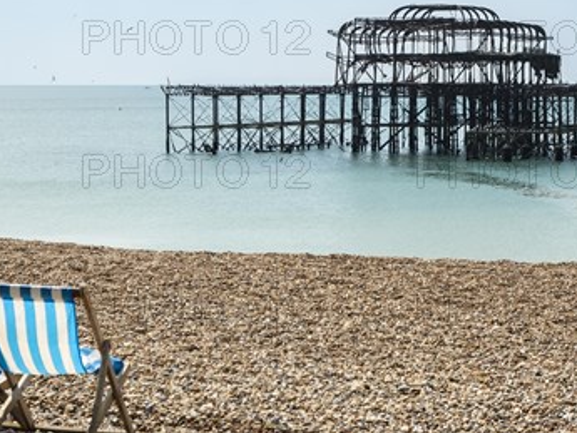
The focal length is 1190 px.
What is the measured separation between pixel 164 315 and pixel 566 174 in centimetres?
2490

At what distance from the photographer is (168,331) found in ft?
25.1

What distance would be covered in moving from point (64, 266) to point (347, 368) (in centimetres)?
442

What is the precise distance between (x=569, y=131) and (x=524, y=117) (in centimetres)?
141

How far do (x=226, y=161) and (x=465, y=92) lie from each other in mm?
7560

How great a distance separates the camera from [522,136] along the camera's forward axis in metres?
36.0

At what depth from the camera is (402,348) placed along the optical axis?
7307mm

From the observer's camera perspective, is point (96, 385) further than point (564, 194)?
No

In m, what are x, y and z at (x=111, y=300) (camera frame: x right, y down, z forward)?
(-1.32, 0.62, 8.82)

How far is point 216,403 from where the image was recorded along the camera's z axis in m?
5.76

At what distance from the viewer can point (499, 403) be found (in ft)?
19.3

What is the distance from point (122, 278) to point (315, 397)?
4.11 metres

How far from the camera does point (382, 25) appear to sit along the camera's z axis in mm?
35183

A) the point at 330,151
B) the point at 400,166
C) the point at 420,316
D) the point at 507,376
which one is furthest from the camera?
the point at 330,151

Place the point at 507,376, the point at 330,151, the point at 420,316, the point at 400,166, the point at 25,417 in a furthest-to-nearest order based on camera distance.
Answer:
1. the point at 330,151
2. the point at 400,166
3. the point at 420,316
4. the point at 507,376
5. the point at 25,417

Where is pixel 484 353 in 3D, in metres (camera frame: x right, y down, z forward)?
(1.17, 0.82, 7.21)

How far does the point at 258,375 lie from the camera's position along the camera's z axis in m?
6.40

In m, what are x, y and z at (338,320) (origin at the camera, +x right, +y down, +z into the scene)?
(0.34, 0.71, 8.15)

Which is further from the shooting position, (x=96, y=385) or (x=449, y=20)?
(x=449, y=20)

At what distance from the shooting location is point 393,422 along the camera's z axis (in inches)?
218

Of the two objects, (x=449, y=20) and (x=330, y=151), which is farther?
(x=330, y=151)

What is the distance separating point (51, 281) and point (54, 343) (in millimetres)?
4894

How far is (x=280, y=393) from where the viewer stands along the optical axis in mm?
5983
